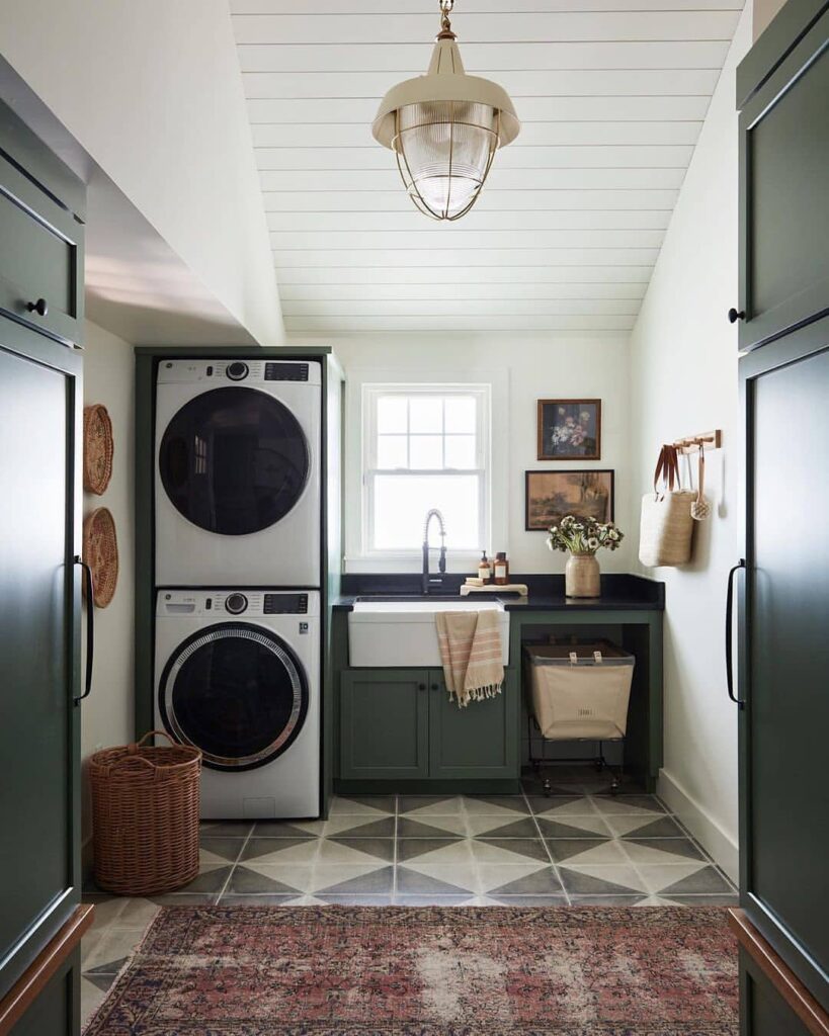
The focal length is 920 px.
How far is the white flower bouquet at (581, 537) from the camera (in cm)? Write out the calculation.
Edges: (548, 532), (623, 540)
Real size ~ 38.3 cm
Apparent size = sqrt((623 - 548)**2 + (540 - 532)**2) = 75 px
Distance from the camera = focal length * real size / apparent size = 920 * 38.3 / 75 = 469.8 cm
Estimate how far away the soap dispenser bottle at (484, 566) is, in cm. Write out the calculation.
Edges: (484, 551), (484, 584)
Real size ~ 17.5 cm
Apparent size = 584 - 551 = 33 px
Distance from the camera = focal length * real size / apparent size = 920 * 17.5 / 33 = 487.9 cm
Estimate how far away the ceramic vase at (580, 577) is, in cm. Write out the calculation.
Edges: (582, 554), (582, 599)
Real size ~ 23.1 cm
Apparent size = 599 - 554 = 45 px
Distance from the camera = focal length * real size / apparent size = 920 * 23.1 / 45 = 472.3 cm
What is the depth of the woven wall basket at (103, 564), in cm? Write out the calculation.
Edges: (98, 507), (103, 609)
Real size ~ 40.3 cm
Apparent size = sqrt((103 - 98)**2 + (609 - 507)**2) = 102 px
Distance from the camera = focal length * real size / apparent size = 920 * 40.3 / 102 = 363.5 cm
